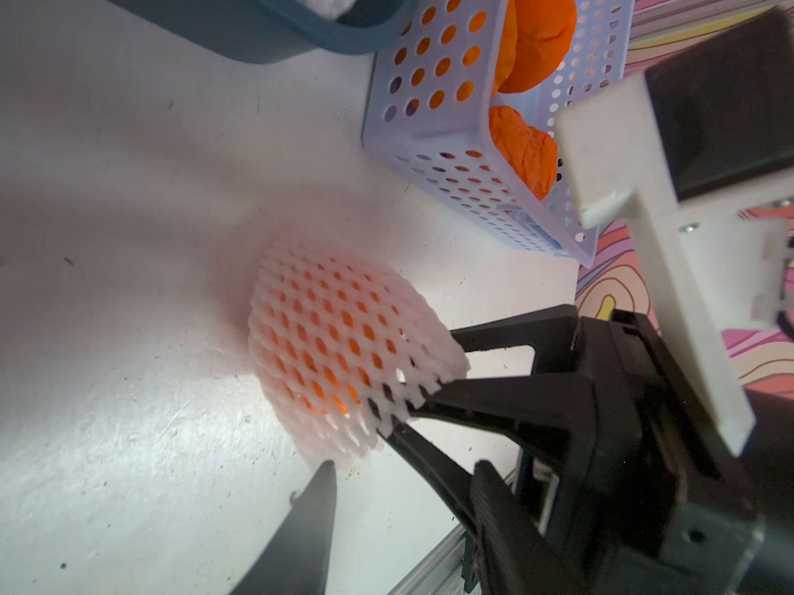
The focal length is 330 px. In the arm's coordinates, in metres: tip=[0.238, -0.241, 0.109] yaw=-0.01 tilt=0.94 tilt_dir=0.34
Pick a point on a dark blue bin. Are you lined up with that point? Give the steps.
Dark blue bin: at (207, 23)
Going straight down, the gripper lands at: (341, 443)
Gap right in the image ~ -0.016 m
Gap up in the image ~ 0.122 m
Image right, in the arm's axes = (cos(yaw), sin(yaw)) = (cos(-0.01), sin(-0.01)) = (1.000, -0.010)
Image up, in the arm's axes = (-sin(yaw), cos(yaw)) = (0.010, 1.000)
Move = gap right * image right + gap up * image up = -0.016 * (1.000, -0.010) + 0.122 * (0.010, 1.000) = (-0.015, 0.122) m
New position = tip + move = (0.238, -0.241) + (-0.015, 0.122) = (0.223, -0.119) m
Distance to move = sqrt((-0.015)**2 + 0.122**2) = 0.123 m
Lined up (within 0.02 m)? 0.123 >= 0.02, so no
